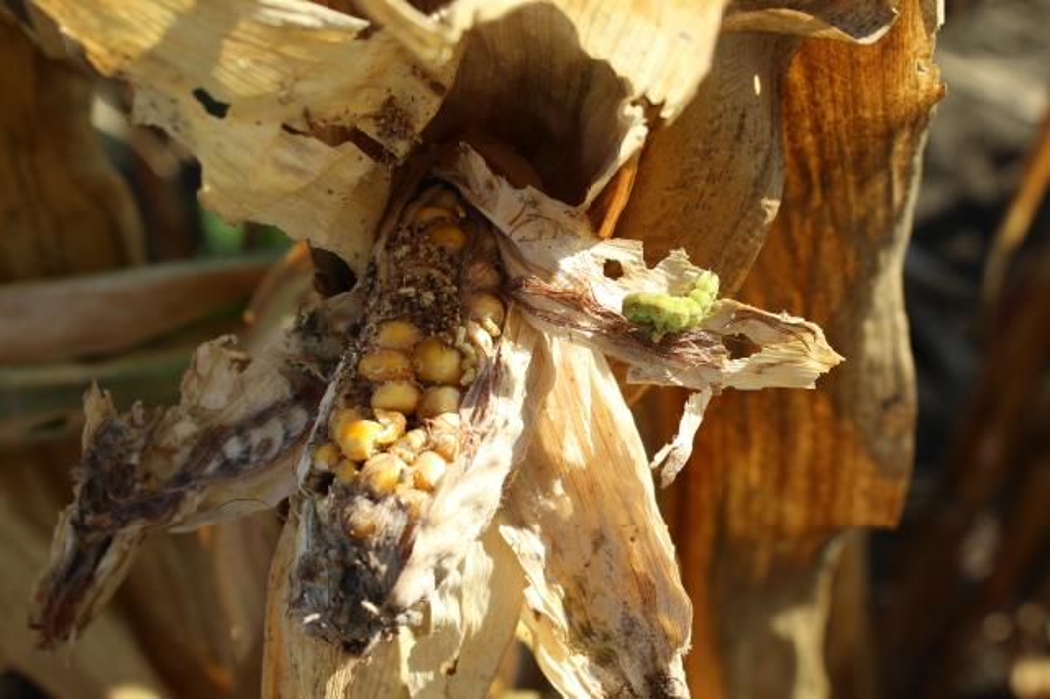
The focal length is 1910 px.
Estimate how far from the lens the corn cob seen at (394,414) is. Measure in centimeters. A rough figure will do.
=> Roughly 37cm.
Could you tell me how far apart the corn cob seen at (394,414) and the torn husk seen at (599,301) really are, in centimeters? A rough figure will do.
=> Straight line: 5cm.
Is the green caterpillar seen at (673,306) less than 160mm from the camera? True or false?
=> False.
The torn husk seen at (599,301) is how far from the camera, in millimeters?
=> I'd say 383mm.
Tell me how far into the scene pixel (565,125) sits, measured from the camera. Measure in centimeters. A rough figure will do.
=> Roughly 40cm from the viewpoint.
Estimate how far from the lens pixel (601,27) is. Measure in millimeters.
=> Depth: 363mm.
